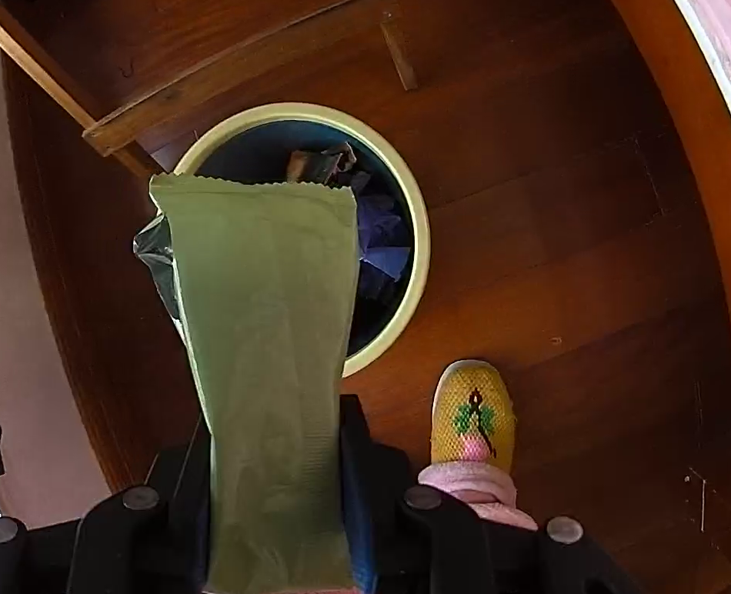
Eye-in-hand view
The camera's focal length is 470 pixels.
Input: quick check: the spot at 386,359 or the green snack wrapper near 268,352 closer to cam?
Output: It looks like the green snack wrapper near 268,352 is nearer.
Input: which one is more distant the spot at 240,429 or the spot at 600,71
Output: It would be the spot at 600,71.
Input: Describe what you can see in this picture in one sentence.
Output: A green packet is in view above a round bin with some rubbish in it on a dark reddish-brown wooden floor, with someone's patterned shoe nearby.
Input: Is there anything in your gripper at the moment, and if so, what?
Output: Yes, a flat green wrapper with a jagged top edge is held between the gripper's black jaws.
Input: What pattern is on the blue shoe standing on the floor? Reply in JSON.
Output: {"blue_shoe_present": false, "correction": "the shoe is yellow", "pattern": "a pink, green and dark design"}
Input: Quick one: depth of the spot at 661,81?
Output: It's 419 millimeters away.
